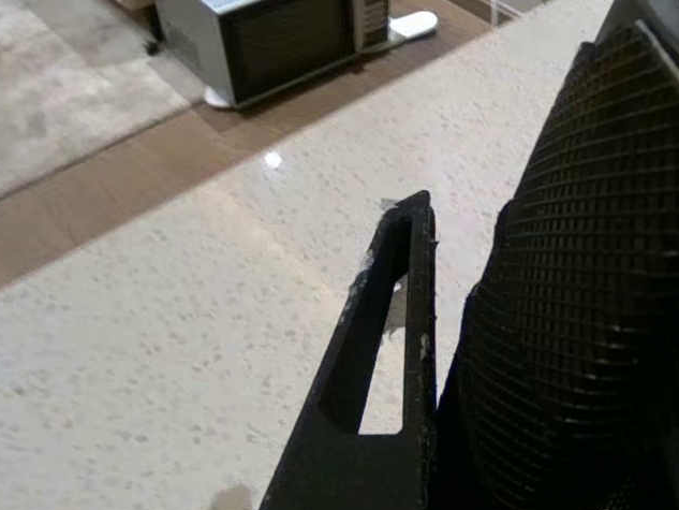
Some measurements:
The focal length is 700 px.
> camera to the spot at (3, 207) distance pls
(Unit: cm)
150.9 centimetres
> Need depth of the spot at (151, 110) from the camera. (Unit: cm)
168.6 centimetres
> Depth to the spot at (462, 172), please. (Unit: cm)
36.1 centimetres
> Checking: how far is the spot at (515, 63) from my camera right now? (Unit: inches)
16.6 inches
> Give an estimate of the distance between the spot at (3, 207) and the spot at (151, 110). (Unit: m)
0.383 metres
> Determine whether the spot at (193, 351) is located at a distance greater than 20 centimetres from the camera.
Yes
